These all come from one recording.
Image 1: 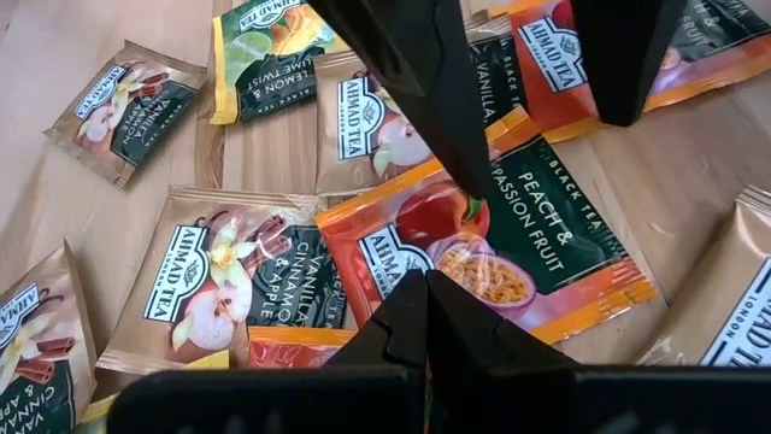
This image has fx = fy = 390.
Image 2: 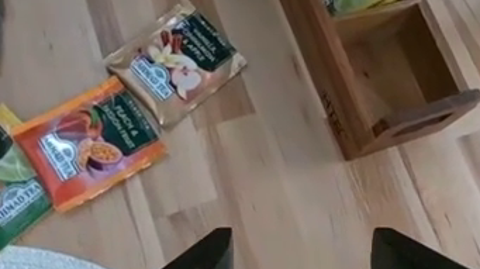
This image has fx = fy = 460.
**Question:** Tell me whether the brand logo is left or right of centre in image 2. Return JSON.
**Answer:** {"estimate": "left"}

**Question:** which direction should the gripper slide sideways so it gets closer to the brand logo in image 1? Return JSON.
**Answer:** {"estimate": "left"}

